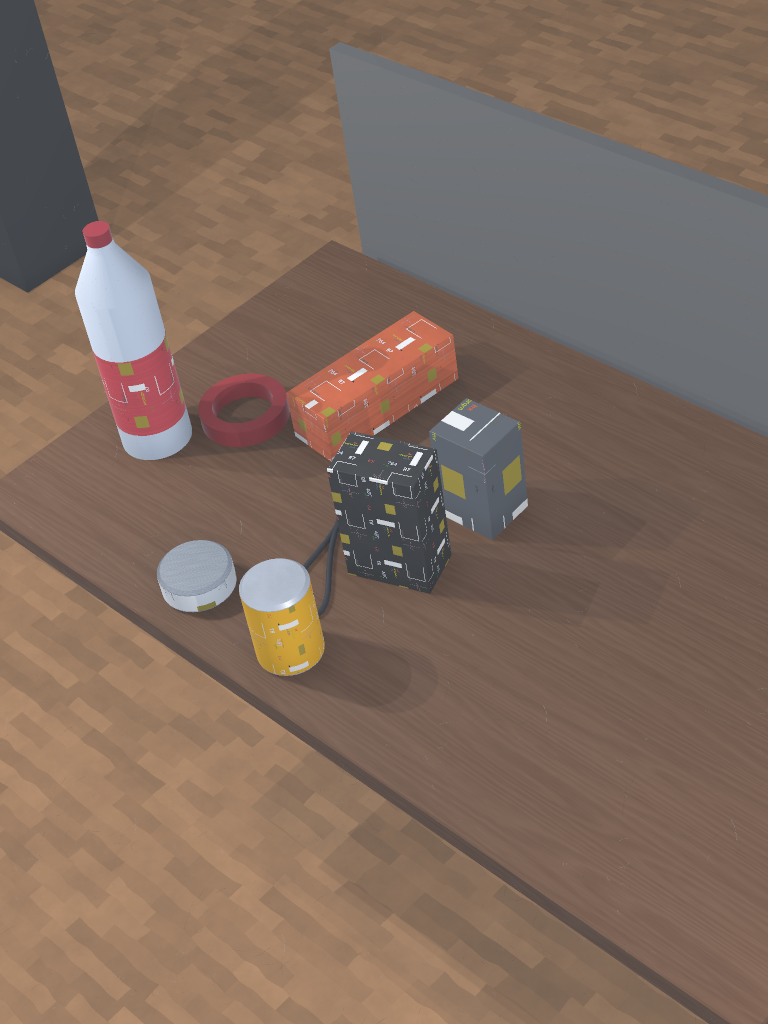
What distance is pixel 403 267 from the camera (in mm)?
2350

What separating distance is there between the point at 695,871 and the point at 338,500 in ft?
1.759

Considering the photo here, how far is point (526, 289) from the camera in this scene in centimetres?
218.4

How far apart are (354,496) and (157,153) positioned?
218.0 cm

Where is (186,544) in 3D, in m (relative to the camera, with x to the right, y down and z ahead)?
(-0.222, 0.037, 1.871)

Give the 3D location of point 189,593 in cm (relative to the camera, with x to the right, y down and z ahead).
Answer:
(-21.3, 8.9, 181.9)

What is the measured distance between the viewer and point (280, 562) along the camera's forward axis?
1.726 m

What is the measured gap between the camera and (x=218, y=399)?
81.69 inches

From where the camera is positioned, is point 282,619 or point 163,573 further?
point 163,573

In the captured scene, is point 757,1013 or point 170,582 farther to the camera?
point 170,582

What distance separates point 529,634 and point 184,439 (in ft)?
1.753

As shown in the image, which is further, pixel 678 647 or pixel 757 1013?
pixel 678 647

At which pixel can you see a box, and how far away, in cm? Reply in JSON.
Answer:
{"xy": [480, 467], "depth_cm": 179.0}

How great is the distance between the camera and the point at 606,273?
205.3 cm

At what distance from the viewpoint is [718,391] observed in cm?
203.8

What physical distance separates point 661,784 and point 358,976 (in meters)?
0.755

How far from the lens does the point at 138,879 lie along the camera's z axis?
2.352 metres

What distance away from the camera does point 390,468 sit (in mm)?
1730
